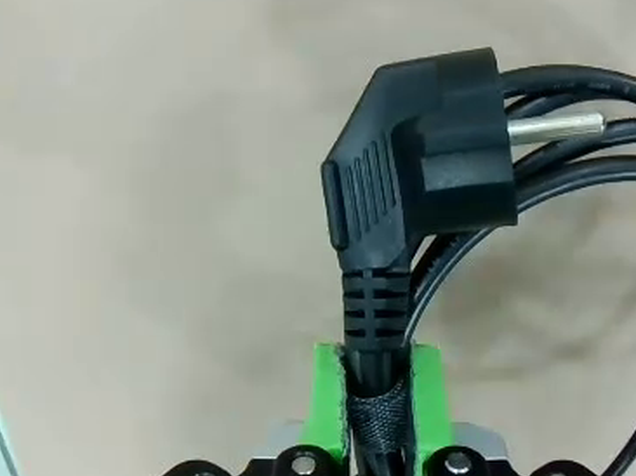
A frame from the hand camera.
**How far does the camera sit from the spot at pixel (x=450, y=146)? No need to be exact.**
Approximately 0.12 metres

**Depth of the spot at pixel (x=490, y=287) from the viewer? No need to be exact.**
Approximately 0.21 metres

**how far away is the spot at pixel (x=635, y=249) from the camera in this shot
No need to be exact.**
Approximately 0.21 metres

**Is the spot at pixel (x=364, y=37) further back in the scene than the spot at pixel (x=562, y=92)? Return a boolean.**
True

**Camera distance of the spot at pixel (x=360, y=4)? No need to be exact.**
Approximately 0.18 metres

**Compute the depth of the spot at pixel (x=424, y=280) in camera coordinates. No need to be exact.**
Approximately 0.14 metres

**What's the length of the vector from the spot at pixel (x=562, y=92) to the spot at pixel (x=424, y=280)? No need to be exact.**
Approximately 0.05 metres

